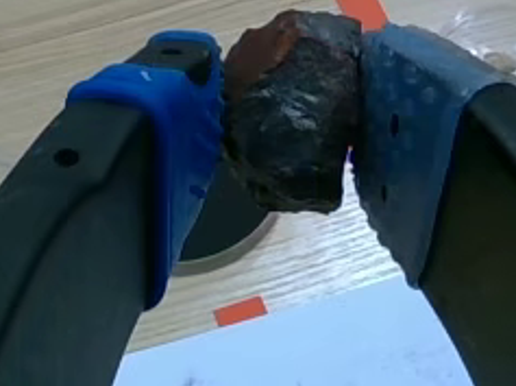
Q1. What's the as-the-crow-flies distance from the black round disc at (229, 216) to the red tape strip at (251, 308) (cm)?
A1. 3.9 centimetres

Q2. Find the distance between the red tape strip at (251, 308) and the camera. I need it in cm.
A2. 33.6 centimetres

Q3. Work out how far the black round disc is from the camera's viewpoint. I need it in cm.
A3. 35.5 centimetres

